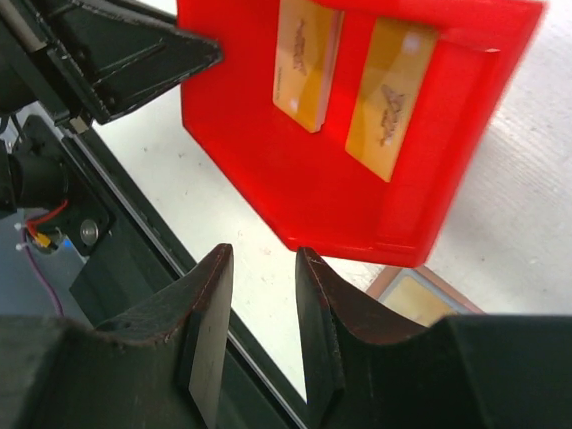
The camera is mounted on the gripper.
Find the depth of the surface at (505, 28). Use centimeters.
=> 11.3 cm.
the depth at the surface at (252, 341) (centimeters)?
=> 37.3 cm.
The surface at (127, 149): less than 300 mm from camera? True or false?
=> False.
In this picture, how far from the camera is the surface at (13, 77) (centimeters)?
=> 20.8 cm.
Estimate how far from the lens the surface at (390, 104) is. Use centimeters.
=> 19.5 cm.
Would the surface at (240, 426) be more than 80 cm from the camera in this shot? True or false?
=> False.
